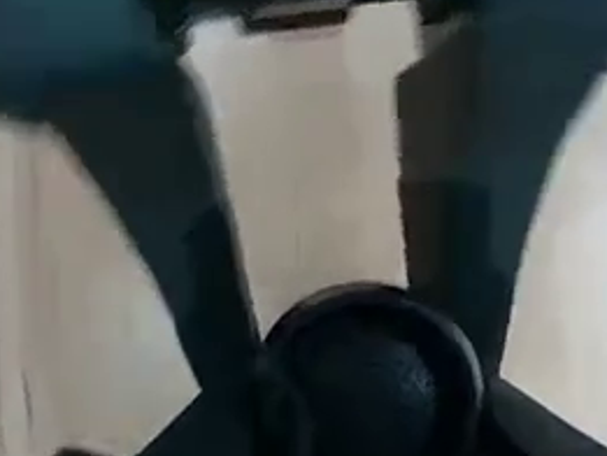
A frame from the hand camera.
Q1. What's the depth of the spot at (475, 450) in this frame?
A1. Maybe 8.9 centimetres.

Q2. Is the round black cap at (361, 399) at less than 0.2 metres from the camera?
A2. yep

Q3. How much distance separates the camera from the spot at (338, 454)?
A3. The camera is 8.5 centimetres from the spot at (338, 454).

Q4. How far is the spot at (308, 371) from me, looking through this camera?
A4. Estimated at 8.7 centimetres.

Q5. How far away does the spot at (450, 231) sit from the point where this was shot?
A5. Somewhere near 11.1 centimetres.

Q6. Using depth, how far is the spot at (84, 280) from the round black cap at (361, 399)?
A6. Roughly 12.9 centimetres.

